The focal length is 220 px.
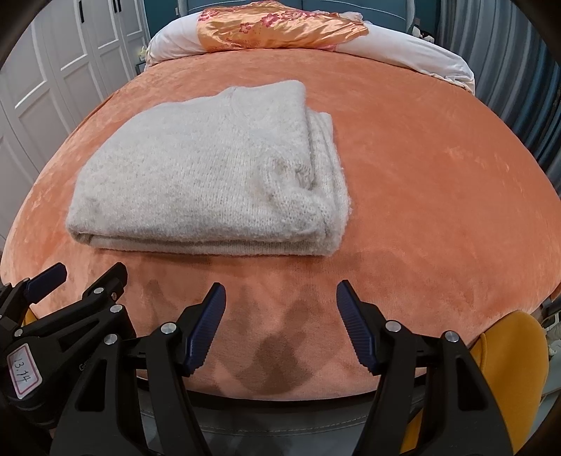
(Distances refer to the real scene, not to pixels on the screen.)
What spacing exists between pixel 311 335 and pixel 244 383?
5.8 centimetres

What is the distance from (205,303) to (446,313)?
18.6 cm

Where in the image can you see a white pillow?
(403, 52)

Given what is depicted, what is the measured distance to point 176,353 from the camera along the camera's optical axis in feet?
0.205

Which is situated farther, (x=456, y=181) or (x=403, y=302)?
(x=456, y=181)

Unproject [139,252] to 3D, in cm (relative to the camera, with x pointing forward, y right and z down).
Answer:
(16.8, -13.0, 2.2)

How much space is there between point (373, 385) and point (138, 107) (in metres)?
0.629

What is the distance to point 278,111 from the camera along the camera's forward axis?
186 millimetres

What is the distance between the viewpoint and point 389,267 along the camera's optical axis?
16.0 cm

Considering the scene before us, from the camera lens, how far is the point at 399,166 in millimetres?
230

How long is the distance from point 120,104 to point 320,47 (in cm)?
77.3

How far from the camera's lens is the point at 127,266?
16.0cm

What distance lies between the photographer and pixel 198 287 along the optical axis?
0.153m

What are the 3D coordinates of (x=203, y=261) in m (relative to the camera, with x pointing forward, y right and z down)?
(0.165, -0.061, 0.026)

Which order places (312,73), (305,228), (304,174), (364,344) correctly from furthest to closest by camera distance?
(312,73), (304,174), (305,228), (364,344)

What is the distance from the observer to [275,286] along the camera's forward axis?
155 millimetres

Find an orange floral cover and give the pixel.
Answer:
(280, 27)

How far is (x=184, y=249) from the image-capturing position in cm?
15.4

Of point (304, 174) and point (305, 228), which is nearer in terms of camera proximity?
point (305, 228)
